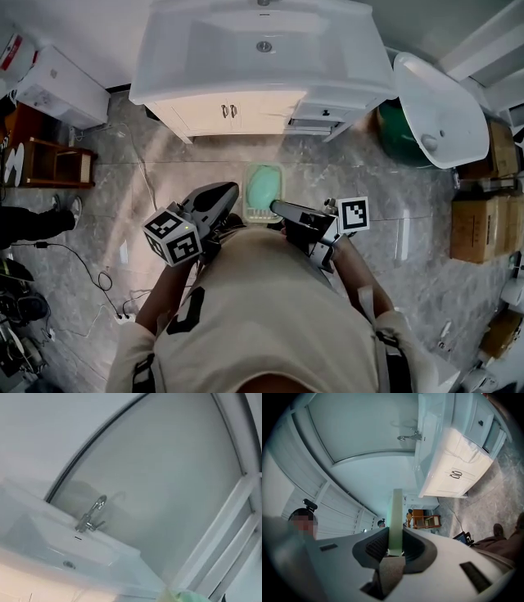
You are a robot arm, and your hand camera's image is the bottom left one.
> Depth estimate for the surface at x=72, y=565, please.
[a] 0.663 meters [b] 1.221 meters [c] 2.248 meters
[a]
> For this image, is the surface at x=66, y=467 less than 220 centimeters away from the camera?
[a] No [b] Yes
[b]
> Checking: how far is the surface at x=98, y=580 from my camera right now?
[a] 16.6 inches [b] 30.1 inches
[a]
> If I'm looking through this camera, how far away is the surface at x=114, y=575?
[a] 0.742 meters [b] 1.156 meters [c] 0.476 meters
[a]
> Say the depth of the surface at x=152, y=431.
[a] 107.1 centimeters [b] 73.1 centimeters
[a]
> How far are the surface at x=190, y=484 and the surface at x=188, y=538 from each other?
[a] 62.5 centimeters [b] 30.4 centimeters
[a]
